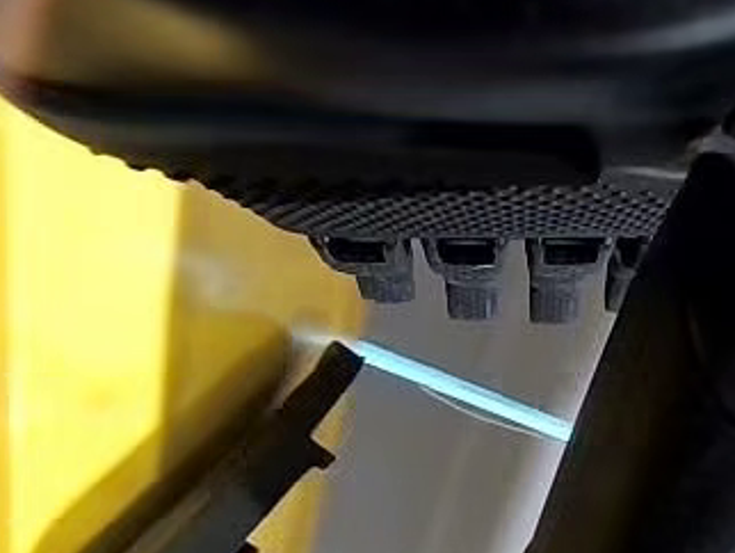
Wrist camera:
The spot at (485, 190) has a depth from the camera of 8 centimetres.
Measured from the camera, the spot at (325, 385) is 49 centimetres away.
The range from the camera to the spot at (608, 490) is 6 centimetres.
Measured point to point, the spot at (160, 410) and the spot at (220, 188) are 34 centimetres apart.
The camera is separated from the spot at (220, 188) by 8 centimetres.
